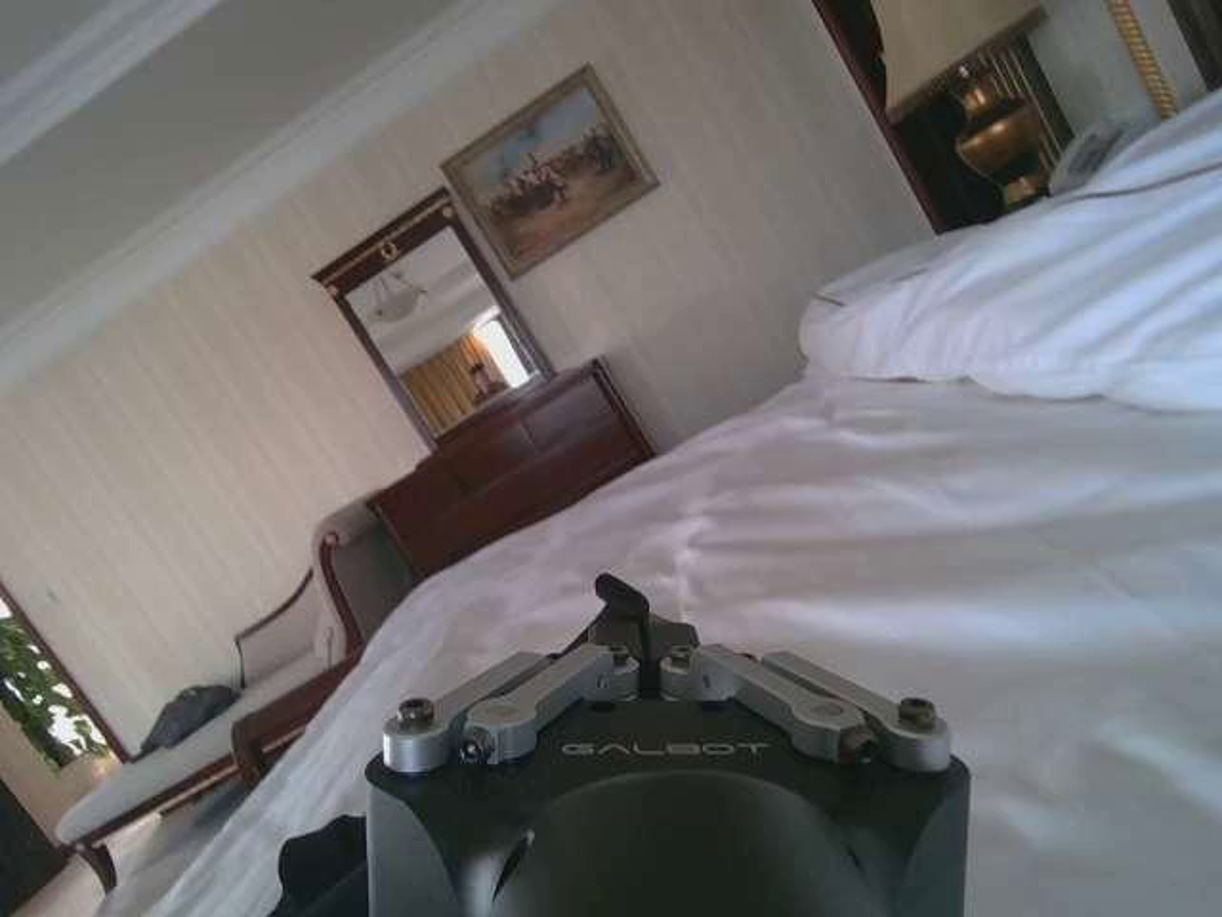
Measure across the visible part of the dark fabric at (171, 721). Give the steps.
Actual size ~ 45.3 cm
Edge pixels: (142, 743), (223, 686)
Size in the image = sqrt((223 - 142)**2 + (743 - 686)**2) = 99 px
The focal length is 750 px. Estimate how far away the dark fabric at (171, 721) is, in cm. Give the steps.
Depth = focal length * actual size / size in the image = 750 * 45.3 / 99 = 343.2 cm
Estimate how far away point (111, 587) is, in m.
3.791
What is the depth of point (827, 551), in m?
0.635
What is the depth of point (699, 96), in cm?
327.3
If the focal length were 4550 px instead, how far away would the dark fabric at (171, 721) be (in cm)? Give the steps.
Depth = focal length * actual size / size in the image = 4550 * 45.3 / 99 = 2082.0 cm
